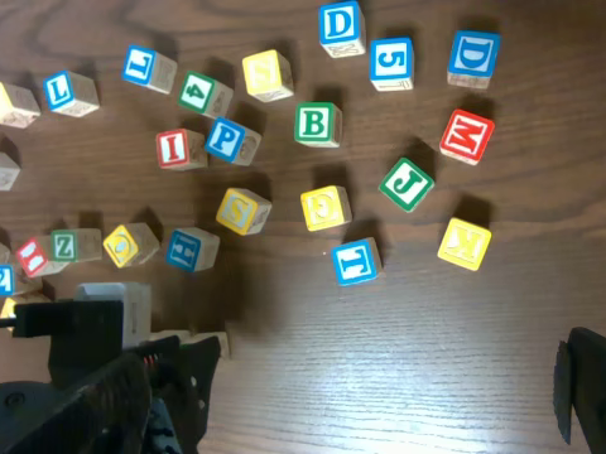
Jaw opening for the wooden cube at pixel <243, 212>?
About 3.9 centimeters.
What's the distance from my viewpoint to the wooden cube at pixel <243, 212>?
About 33.5 centimeters.
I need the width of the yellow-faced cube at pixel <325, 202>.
About 3.4 centimeters.
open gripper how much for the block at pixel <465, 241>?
About 3.0 centimeters.
